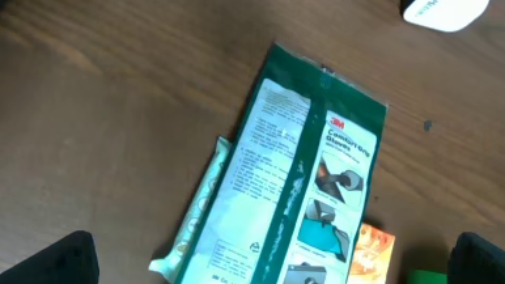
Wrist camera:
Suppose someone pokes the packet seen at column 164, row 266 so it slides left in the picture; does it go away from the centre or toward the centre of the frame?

Away from the centre.

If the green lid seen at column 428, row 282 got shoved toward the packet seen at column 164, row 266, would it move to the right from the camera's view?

No.

